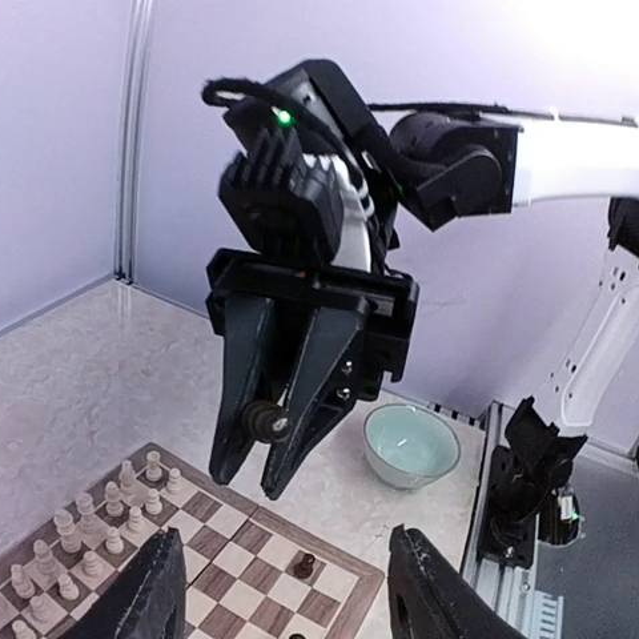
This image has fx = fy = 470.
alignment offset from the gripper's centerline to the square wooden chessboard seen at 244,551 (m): 0.033 left, 0.278 down
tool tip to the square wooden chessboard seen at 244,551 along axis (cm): 20.1
